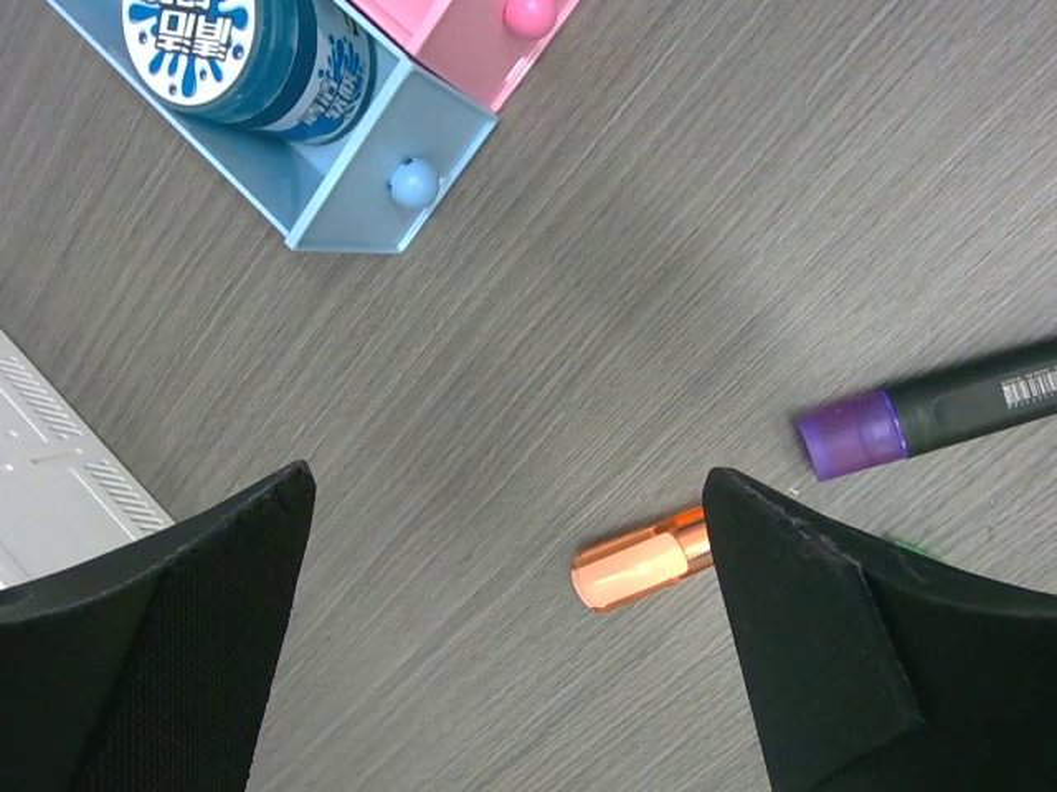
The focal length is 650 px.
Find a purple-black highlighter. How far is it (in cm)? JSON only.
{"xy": [1000, 391], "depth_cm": 22.3}
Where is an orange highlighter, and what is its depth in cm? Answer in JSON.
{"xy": [654, 556], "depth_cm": 26.5}
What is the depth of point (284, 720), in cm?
34.7
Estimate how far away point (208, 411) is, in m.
0.333
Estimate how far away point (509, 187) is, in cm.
27.4
